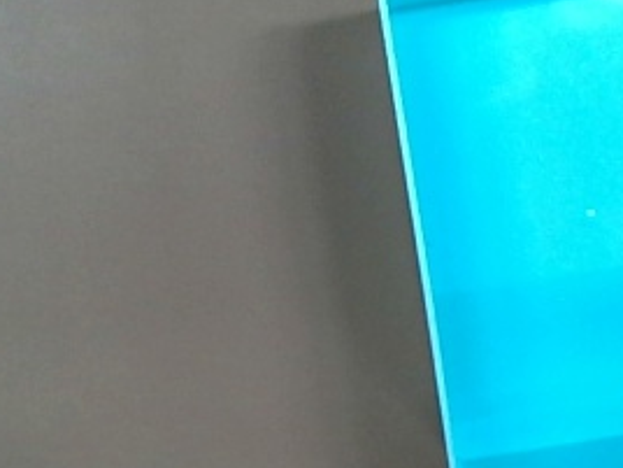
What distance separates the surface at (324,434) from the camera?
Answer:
~598 mm
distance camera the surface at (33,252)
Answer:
~583 mm
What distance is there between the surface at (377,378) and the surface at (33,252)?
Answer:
~239 mm
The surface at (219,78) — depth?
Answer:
~569 mm
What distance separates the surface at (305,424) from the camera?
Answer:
~598 mm
